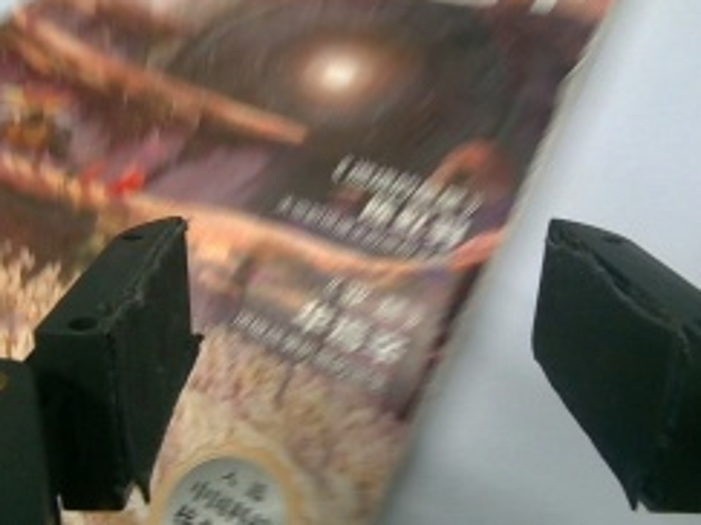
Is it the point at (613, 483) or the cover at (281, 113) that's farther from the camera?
The cover at (281, 113).
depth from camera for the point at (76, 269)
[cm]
~15.0 cm.
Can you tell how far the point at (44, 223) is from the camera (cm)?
~15.8 cm.
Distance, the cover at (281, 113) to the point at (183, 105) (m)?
~0.030 m.
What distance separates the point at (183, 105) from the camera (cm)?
~18.1 cm.
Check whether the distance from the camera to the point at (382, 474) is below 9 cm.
No.
